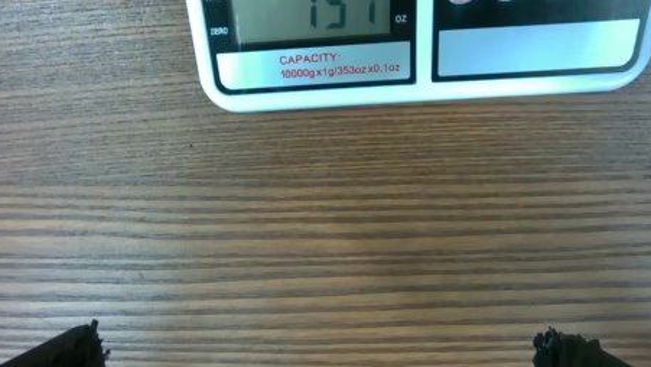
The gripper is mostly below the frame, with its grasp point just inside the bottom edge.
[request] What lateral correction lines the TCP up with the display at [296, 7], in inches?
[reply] 0.4 in to the left, more or less.
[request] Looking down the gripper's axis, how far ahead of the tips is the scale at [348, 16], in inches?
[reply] 3.5 in forward.
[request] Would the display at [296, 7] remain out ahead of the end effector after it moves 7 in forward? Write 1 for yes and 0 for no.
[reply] 0
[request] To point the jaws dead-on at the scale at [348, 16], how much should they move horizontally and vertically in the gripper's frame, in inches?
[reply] You'd go 0.2 in to the right and 2.2 in up.
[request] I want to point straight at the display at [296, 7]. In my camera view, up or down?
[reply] That's a move up.
